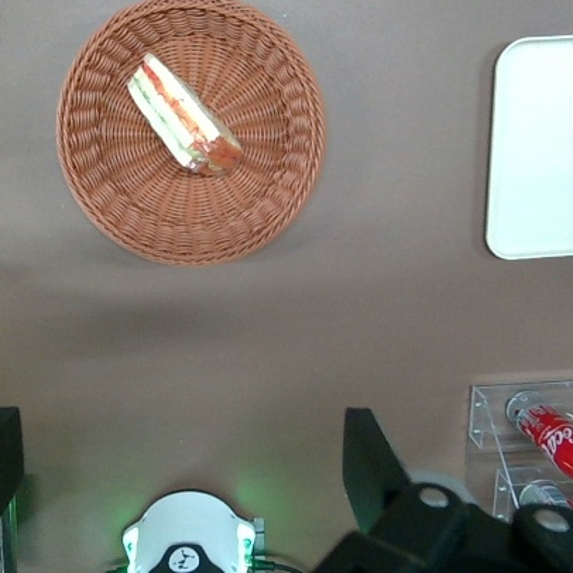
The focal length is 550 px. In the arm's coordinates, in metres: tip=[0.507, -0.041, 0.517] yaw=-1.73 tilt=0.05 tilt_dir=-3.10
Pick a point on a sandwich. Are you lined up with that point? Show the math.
Sandwich: pixel (182, 116)
Where the gripper would land: (211, 193)
Gap right in the picture ≈ -0.025 m
Gap up in the picture ≈ 0.090 m
Picture right, in the arm's axes = (cos(yaw), sin(yaw)) = (cos(-1.73), sin(-1.73)) = (-0.159, -0.987)
Picture up, in the arm's axes = (-sin(yaw), cos(yaw)) = (0.987, -0.159)
Move = gap right × picture right + gap up × picture up = -0.025 × (-0.159, -0.987) + 0.090 × (0.987, -0.159) = (0.093, 0.010) m
Target = tip + move = (0.507, -0.041) + (0.093, 0.010) = (0.600, -0.031) m
Distance to move = √(0.093² + 0.010²) = 0.094 m
Lined up (within 0.02 m)? 0.094 ≥ 0.02, so no
